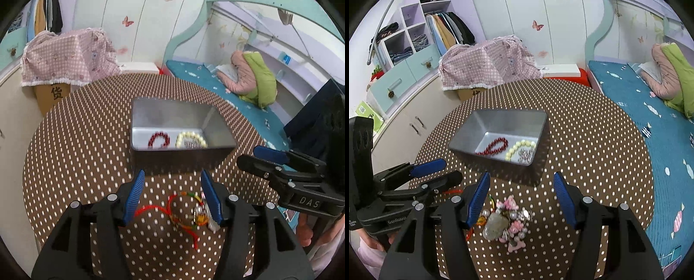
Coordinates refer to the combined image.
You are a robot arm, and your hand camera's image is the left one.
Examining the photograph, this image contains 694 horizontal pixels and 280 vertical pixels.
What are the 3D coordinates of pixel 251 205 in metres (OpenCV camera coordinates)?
(0.049, 0.042, 0.065)

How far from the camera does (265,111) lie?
4.035 ft

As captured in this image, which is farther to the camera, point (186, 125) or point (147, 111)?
point (186, 125)

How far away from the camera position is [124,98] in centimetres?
29.0

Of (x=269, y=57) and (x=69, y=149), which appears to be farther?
(x=269, y=57)

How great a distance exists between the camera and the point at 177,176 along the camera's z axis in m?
0.196

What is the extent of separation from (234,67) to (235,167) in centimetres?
141.7

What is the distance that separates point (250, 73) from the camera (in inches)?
40.74

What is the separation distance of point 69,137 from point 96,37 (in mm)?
1064

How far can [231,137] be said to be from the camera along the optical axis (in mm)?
184

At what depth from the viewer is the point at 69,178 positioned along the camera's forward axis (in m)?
0.145

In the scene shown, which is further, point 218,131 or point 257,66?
point 257,66

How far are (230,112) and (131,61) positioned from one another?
4.638ft

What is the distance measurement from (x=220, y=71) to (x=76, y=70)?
55.73 inches

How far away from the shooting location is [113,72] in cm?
103.9

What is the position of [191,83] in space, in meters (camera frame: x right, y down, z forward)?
(0.066, -0.196, 0.434)

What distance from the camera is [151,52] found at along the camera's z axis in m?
1.296
